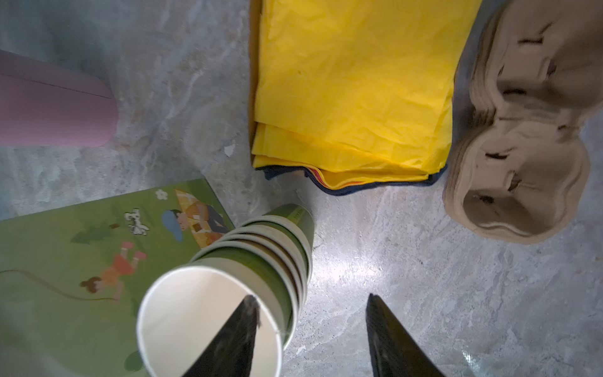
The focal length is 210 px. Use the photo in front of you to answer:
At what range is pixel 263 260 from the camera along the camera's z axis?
0.132 metres

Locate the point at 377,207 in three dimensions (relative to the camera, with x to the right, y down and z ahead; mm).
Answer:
(106, 24, 291)

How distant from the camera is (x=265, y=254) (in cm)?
13.4

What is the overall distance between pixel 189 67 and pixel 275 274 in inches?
12.56

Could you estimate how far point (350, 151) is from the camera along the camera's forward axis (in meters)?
0.245

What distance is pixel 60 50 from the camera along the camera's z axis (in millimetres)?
349

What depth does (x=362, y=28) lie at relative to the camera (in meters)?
0.222

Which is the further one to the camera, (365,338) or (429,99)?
(365,338)

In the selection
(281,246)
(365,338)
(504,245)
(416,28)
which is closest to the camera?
(281,246)

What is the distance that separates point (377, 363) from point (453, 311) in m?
0.294

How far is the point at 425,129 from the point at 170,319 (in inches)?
10.48

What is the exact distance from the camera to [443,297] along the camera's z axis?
0.291m

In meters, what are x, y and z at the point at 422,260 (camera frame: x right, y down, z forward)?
(0.168, 0.092, 0.289)

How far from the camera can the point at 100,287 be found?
0.529 feet

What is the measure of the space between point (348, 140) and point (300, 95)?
73 mm

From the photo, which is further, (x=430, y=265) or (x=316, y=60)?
(x=430, y=265)

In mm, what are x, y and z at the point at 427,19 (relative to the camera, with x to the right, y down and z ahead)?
(124, -155, 204)

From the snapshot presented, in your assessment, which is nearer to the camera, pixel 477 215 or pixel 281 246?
pixel 281 246

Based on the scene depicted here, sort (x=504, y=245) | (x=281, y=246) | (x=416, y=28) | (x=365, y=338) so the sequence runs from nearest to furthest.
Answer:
1. (x=281, y=246)
2. (x=416, y=28)
3. (x=504, y=245)
4. (x=365, y=338)

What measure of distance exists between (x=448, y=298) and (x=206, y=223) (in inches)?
13.45

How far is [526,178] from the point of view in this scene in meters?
0.216

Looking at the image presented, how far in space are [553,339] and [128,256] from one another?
0.506 metres

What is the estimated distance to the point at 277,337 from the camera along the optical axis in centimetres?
11.2
